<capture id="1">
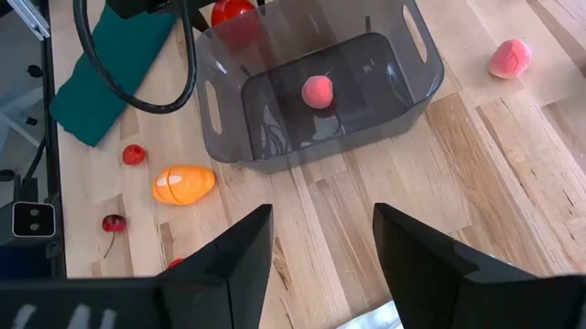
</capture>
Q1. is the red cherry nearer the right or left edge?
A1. left

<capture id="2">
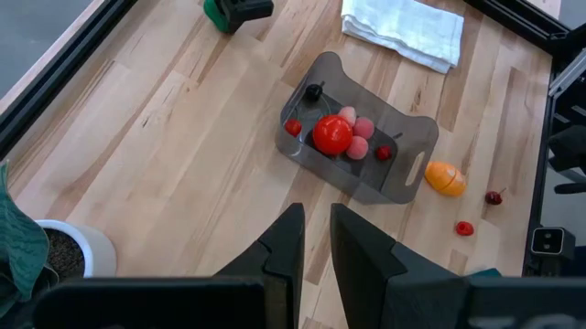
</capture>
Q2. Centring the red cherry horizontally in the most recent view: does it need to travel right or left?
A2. left

